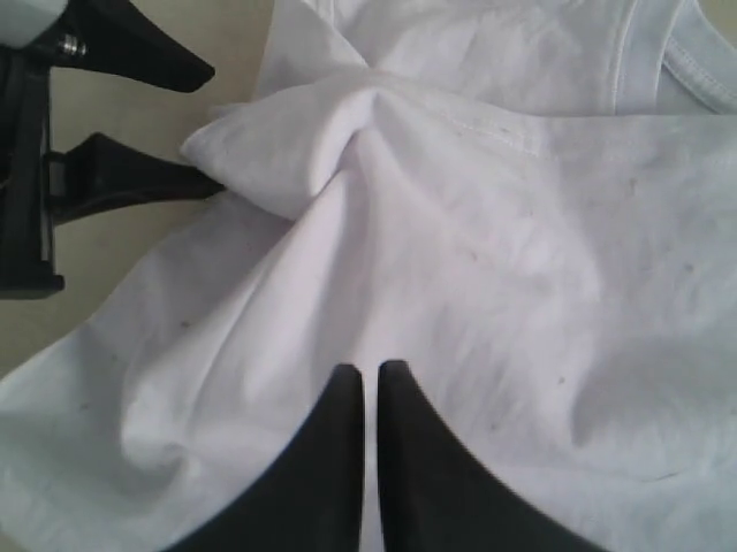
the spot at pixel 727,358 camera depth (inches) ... 8.2
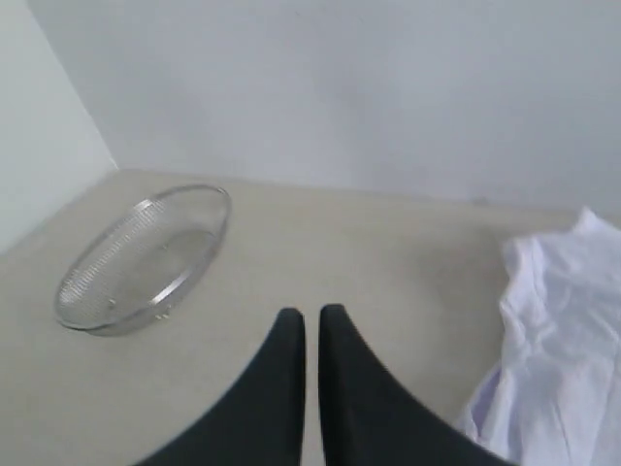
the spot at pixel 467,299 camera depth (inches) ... 22.2
